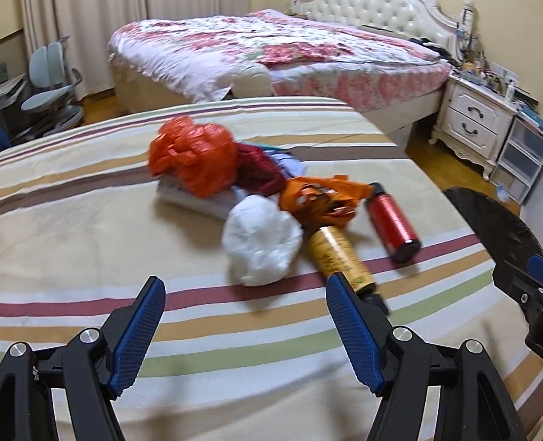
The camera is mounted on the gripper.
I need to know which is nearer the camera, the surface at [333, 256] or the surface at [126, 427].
Looks like the surface at [126, 427].
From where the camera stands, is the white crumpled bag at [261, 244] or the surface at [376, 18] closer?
The white crumpled bag at [261, 244] is in front.
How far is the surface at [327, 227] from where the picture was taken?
0.175 m or so.
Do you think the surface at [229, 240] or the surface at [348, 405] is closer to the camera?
The surface at [348, 405] is in front.
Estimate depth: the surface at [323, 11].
That's 2.093 m.
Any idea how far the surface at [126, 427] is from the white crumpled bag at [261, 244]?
They're about 0.129 m apart.
